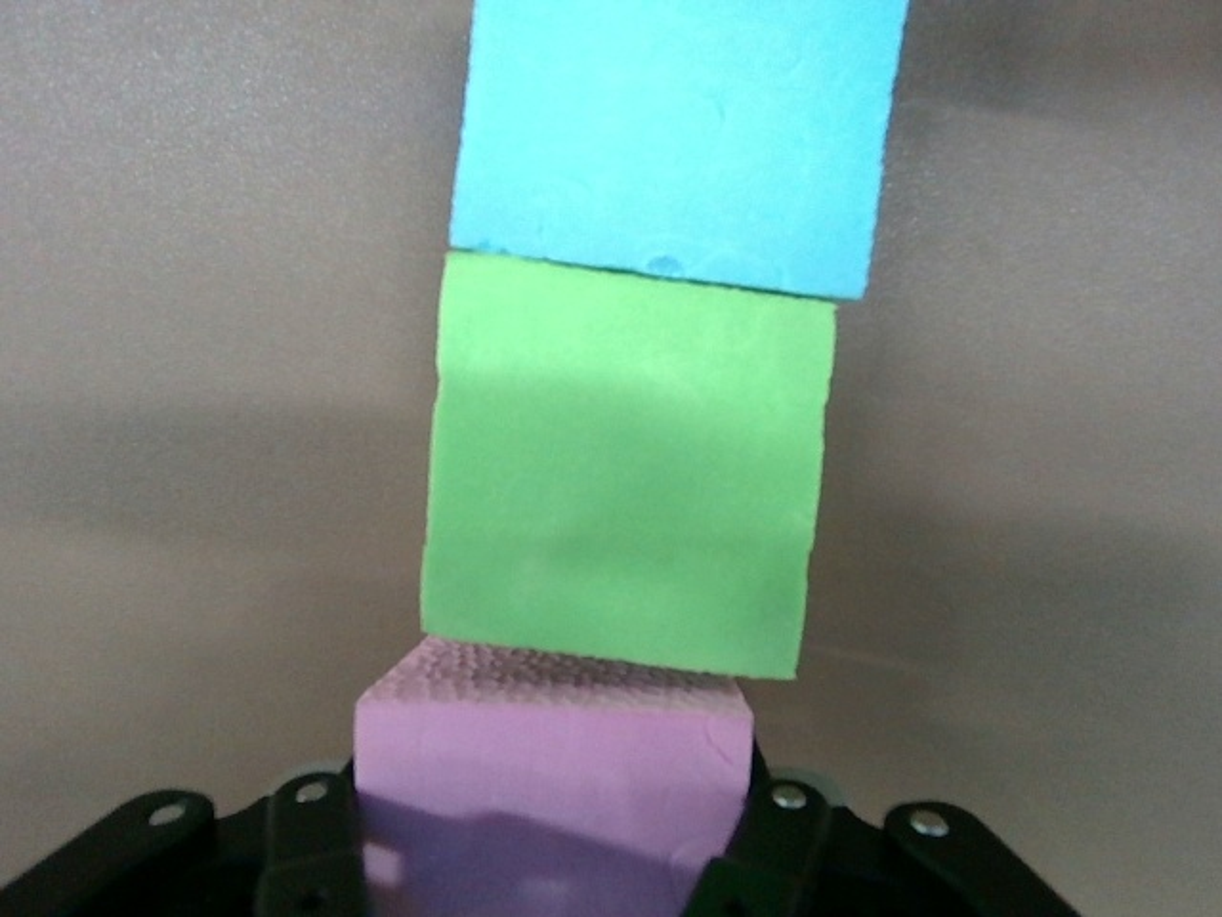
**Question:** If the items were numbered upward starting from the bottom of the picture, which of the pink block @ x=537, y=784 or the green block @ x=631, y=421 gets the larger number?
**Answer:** the green block

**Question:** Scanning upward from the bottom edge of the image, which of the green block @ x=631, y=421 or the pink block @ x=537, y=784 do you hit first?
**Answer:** the pink block

